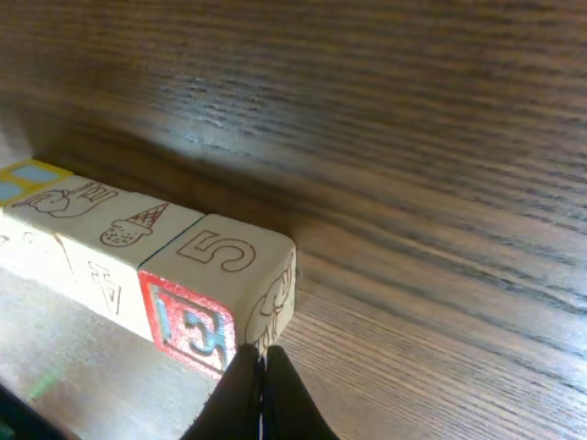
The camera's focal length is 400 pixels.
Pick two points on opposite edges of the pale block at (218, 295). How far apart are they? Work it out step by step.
Physical size ≈ 4.9 cm
Endpoints: (155, 344), (291, 240)
Apparent size = √((291 − 155)² + (344 − 240)²) = 171 px
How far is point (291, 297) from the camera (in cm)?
11.8
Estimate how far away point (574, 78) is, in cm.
6.3
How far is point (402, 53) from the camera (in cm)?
7.4
